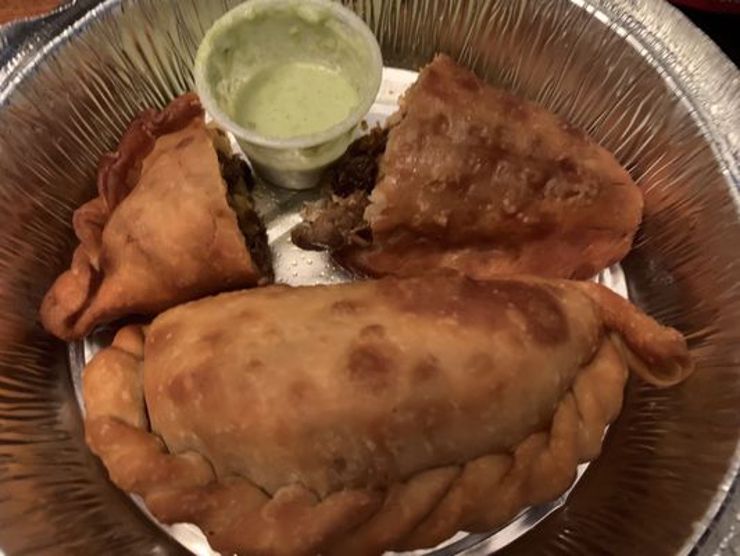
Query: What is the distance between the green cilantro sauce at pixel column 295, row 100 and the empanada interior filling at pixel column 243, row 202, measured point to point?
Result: ~38 mm
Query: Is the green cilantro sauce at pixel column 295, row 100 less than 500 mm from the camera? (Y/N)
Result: Y
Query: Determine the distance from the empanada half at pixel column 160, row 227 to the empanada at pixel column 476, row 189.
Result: ~98 mm
